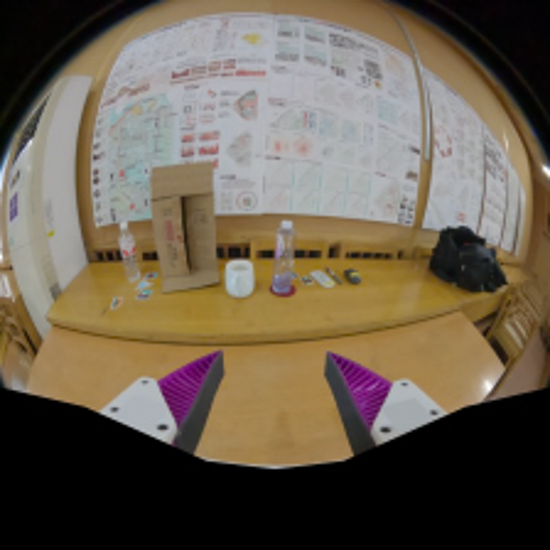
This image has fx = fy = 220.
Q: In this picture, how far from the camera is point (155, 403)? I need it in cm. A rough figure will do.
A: 7 centimeters
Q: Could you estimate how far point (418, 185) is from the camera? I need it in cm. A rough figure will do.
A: 89 centimeters
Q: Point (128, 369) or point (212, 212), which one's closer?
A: Point (128, 369)
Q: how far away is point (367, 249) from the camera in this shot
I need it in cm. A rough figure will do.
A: 102 centimeters
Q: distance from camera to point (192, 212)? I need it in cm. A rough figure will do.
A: 69 centimeters
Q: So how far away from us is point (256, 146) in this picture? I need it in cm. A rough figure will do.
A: 74 centimeters
